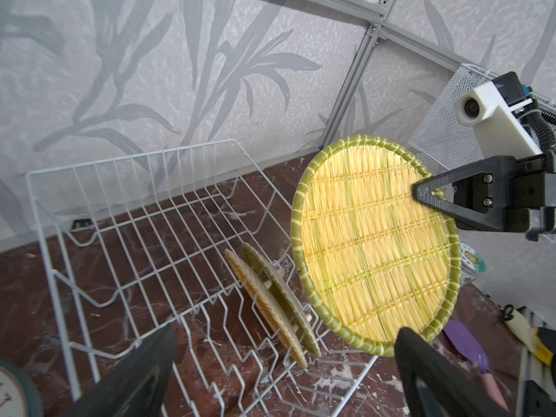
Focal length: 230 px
**Question:** Estimate how far from the lens point (501, 199) is. Report lengths in mm. Leave out the unit.
**Answer:** 211

**Question:** Need the closer of point (533, 330) and point (72, 244) to the camera.
**Answer:** point (72, 244)

**Question:** I'd like the distance from the camera to point (174, 192). Report lengths in mm. Leave out the unit.
**Answer:** 538

**Question:** Distance from point (290, 326) to point (501, 199) in mm? Leave out the unit.
**Answer:** 238

**Question:** What's the distance from my viewpoint to point (367, 70) in mm? Leave out the unit.
**Answer:** 713

**Question:** Report the point-to-point distance between point (72, 244) and point (174, 192). Report lengths in mm. Leave out the unit.
**Answer:** 198

